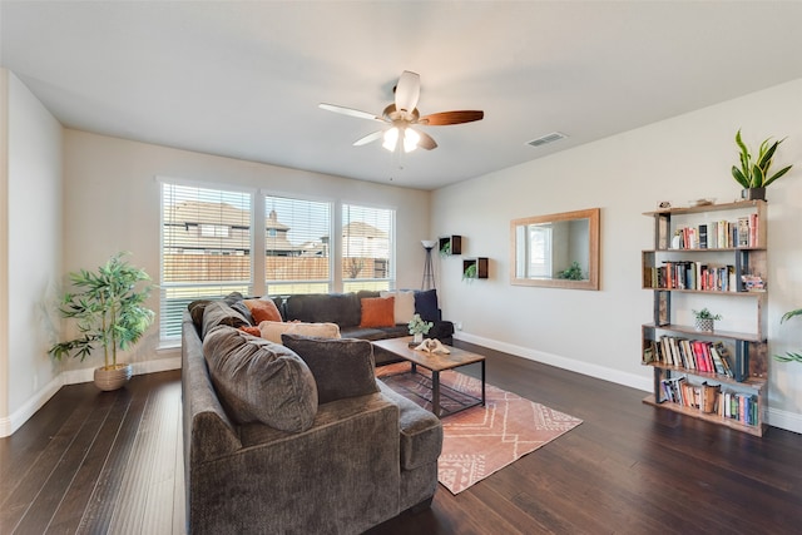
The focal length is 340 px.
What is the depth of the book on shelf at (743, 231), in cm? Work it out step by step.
Opposite edges: (742, 217), (742, 246)
Real span ≈ 23.5 cm
Span in pixels = 246 - 217 = 29 px
Distance = focal length · real span / span in pixels = 340 · 23.5 / 29 = 275.5 cm
